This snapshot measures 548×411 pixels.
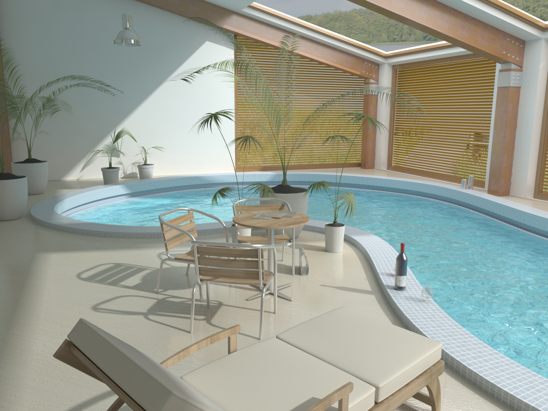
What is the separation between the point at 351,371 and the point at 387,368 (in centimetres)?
18

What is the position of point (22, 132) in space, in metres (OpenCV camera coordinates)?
(-5.84, -1.68, 11.02)

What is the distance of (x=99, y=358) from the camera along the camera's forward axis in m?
1.65

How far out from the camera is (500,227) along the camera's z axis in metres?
8.17

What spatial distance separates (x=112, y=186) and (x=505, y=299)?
7.96 m

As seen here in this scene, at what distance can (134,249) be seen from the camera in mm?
5837

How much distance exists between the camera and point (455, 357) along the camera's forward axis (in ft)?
10.3

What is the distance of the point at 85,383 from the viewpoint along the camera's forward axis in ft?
9.67

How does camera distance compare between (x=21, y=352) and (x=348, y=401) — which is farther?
(x=21, y=352)

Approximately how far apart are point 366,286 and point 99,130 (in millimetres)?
9090

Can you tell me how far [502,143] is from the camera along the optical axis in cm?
956

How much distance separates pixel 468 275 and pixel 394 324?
2361 mm

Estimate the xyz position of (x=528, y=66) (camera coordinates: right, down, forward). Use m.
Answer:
(4.95, -2.71, 9.22)

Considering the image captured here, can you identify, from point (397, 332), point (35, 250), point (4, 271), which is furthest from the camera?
point (35, 250)

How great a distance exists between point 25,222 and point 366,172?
9.16 m

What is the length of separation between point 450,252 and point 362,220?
2.20 m

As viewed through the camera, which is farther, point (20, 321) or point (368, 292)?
point (368, 292)

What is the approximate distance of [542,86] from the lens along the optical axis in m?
9.12

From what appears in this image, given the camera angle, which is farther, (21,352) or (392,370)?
(21,352)

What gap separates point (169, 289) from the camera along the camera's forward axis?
14.9 ft

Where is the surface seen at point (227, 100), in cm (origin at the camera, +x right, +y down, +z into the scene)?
(-125, -279, 1266)

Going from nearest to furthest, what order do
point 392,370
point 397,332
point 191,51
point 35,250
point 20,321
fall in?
point 392,370, point 397,332, point 20,321, point 35,250, point 191,51

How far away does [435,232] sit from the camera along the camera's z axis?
25.6ft
